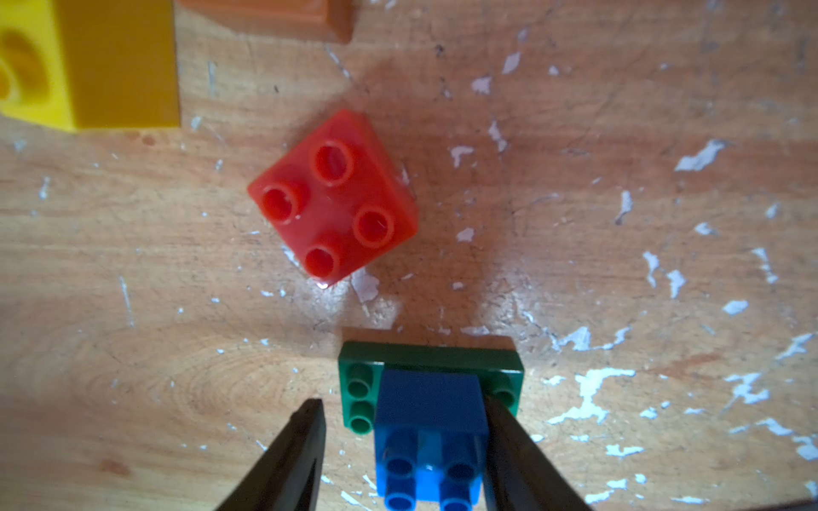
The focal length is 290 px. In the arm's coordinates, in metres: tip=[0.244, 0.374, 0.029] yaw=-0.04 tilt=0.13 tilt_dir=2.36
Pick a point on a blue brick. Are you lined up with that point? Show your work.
Blue brick: at (427, 407)
Going straight down, the gripper lands at: (401, 412)
Error right in the picture ~ 0.009 m
Error up in the picture ~ 0.011 m
Picture right, in the arm's axes = (cos(yaw), sin(yaw)) = (cos(-0.04), sin(-0.04)) = (0.999, -0.040)
Picture up, in the arm's axes = (-sin(yaw), cos(yaw)) = (0.040, 0.999)
Move = error right * picture right + error up * picture up = 0.009 * (0.999, -0.040) + 0.011 * (0.040, 0.999) = (0.009, 0.011) m
Target = tip + move = (0.244, 0.374) + (0.009, 0.011) = (0.253, 0.385) m
Distance to move = sqrt(0.009**2 + 0.011**2) = 0.014 m
Lined up (within 0.02 m)? 0.014 < 0.02, so yes
